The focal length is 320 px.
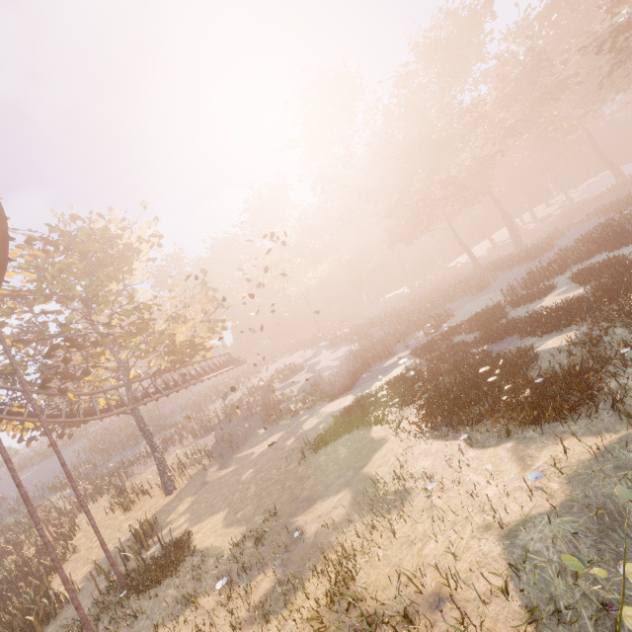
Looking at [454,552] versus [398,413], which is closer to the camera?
[454,552]

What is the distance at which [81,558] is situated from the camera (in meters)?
18.5

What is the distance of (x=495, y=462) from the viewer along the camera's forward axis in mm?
7047

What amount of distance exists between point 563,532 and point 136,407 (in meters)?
24.4

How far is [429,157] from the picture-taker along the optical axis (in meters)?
43.1

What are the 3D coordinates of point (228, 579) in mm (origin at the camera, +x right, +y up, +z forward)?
(-2599, -7827, 9398)

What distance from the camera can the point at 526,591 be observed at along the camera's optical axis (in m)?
4.42

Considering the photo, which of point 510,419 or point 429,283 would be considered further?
point 429,283

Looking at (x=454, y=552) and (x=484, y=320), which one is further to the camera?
(x=484, y=320)

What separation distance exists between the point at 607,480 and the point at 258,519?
10666 millimetres

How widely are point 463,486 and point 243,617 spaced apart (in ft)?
20.5

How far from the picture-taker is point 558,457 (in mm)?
6109

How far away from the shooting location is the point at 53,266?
66.1ft

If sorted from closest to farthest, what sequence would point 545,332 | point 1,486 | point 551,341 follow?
point 551,341
point 545,332
point 1,486

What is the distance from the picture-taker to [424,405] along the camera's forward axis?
38.8 ft

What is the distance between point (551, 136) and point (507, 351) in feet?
197

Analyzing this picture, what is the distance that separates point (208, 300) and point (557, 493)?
24203 mm

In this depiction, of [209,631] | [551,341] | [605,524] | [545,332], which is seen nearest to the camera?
[605,524]

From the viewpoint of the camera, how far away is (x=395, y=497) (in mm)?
8344

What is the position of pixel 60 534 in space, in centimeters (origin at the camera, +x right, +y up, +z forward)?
(-1679, -1438, 2078)

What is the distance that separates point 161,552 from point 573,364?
53.5ft

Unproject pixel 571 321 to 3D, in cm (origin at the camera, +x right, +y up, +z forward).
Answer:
(966, -21, 1196)

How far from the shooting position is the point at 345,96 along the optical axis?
51500 millimetres
